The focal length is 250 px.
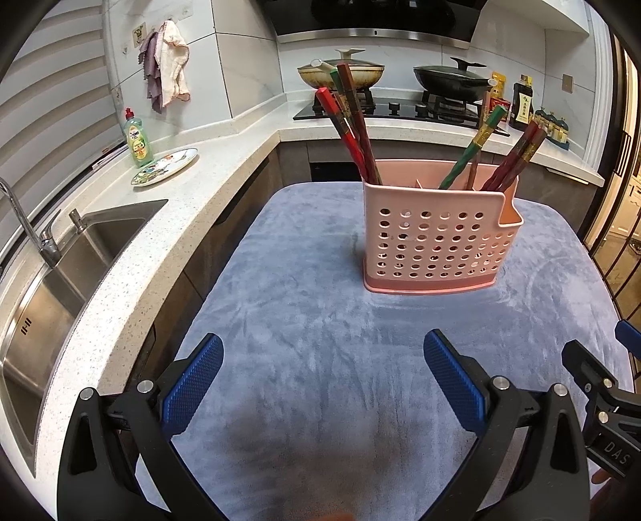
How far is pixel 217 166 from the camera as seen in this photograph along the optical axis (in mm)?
479

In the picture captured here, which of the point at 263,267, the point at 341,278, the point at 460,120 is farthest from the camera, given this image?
the point at 460,120

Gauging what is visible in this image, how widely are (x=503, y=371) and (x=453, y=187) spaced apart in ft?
0.700

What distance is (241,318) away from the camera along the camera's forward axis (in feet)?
0.942

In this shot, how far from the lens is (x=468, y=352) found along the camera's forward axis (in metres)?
0.218

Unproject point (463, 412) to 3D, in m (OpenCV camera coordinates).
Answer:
(0.050, 0.054, 0.064)

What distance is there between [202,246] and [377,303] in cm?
29.5

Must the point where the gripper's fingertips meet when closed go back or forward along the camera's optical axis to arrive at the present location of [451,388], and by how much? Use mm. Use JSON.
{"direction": "back", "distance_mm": 53}

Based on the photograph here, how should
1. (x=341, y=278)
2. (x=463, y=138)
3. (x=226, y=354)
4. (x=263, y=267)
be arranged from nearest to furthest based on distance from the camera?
(x=226, y=354) → (x=341, y=278) → (x=263, y=267) → (x=463, y=138)

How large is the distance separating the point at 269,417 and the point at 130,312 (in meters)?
0.193

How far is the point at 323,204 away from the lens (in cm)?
44.4

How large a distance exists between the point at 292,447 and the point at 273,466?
0.028 m

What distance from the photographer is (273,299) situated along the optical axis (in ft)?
0.999

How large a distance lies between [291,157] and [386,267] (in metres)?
0.574

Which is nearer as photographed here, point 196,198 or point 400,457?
point 400,457

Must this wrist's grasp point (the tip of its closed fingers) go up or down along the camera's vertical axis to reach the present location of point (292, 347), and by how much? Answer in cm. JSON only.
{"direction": "down", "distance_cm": 5.9}

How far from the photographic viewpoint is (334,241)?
1.207 ft

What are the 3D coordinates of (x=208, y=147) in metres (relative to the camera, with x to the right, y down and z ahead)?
(-0.332, -0.331, 0.616)

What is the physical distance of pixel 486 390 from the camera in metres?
0.061

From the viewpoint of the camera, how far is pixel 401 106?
749 mm

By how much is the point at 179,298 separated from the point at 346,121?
1.072ft

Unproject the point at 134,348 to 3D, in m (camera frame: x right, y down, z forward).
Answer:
(-0.220, 0.103, 0.214)

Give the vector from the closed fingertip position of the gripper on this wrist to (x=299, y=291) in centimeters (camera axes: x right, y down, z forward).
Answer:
(-2.7, 0.4, 17.9)

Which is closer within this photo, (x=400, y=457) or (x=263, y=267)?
(x=400, y=457)

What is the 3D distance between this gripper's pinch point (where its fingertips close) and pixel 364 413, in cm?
13.2

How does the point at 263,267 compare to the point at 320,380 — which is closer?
the point at 320,380

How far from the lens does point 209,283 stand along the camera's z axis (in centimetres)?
40.7
